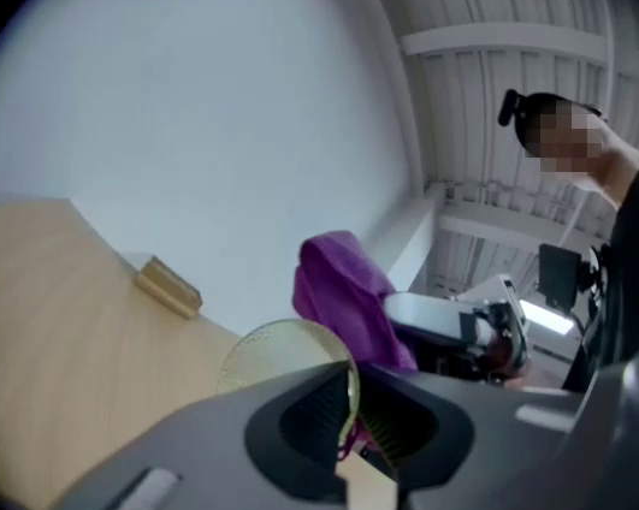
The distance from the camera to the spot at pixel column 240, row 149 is 638 millimeters.
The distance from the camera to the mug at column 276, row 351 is 112 millimeters.
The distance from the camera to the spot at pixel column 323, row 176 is 916 millimeters.
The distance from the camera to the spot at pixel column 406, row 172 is 1429 millimeters.
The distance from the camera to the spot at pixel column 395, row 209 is 1466 millimeters.
